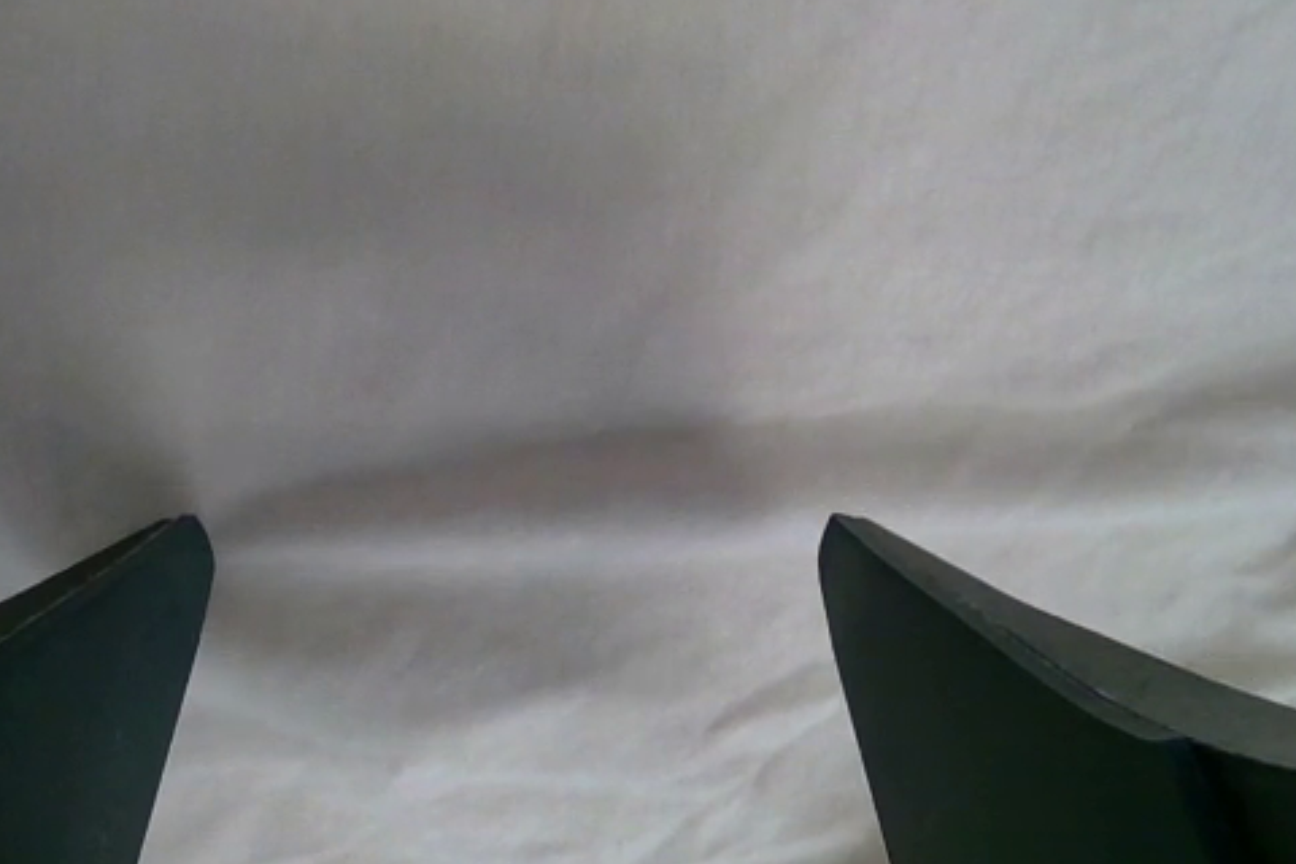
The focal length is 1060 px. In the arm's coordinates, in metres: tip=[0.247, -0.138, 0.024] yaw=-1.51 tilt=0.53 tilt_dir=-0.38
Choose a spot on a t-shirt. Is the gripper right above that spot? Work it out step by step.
T-shirt: at (541, 155)
Where the gripper would land: (493, 501)
Error right in the picture ~ 0.007 m
Error up in the picture ~ 0.052 m
Picture right, in the arm's axes = (cos(yaw), sin(yaw)) = (cos(-1.51), sin(-1.51)) = (0.061, -0.998)
Picture up, in the arm's axes = (-sin(yaw), cos(yaw)) = (0.998, 0.061)
Move = error right * picture right + error up * picture up = 0.007 * (0.061, -0.998) + 0.052 * (0.998, 0.061) = (0.052, -0.004) m
Goal = tip + move = (0.247, -0.138) + (0.052, -0.004) = (0.299, -0.142) m
Length of the move = sqrt(0.052**2 + (-0.004)**2) = 0.052 m
Lined up (within 0.02 m)? 0.052 >= 0.02, so no
